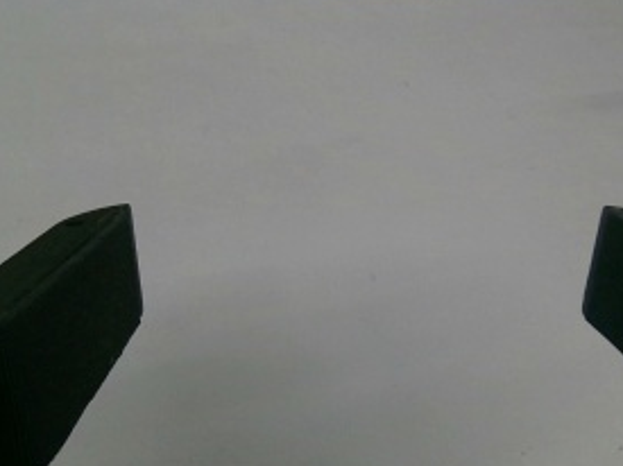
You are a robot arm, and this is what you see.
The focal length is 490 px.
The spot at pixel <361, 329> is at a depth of 18.2 cm.
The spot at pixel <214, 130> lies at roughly 23.4 cm from the camera.
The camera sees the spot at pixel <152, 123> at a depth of 22.9 cm.
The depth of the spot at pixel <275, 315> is 18.0 cm.
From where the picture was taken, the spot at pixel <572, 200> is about 24.8 cm away.
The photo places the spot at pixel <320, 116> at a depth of 25.4 cm.
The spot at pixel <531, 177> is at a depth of 25.4 cm.
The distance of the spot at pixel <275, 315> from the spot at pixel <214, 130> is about 10.1 cm.
